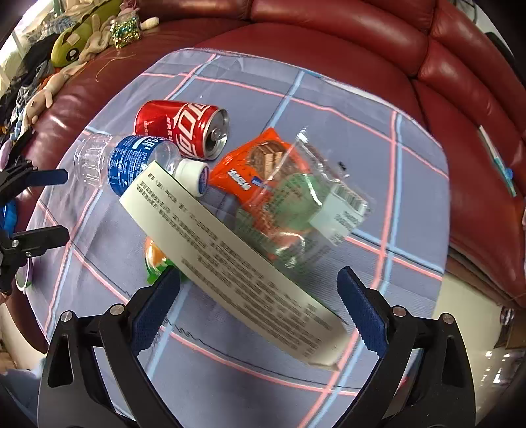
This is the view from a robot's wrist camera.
[request] Planning a pinch grasp: is the white-and-green box narrower than the 0.02 metres finger gap? Answer in JSON.
[reply] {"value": false}
[request] how far away is the white-and-green box from the camera in this shot
I need it in m. Answer in JSON.
[reply] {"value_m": 0.095}
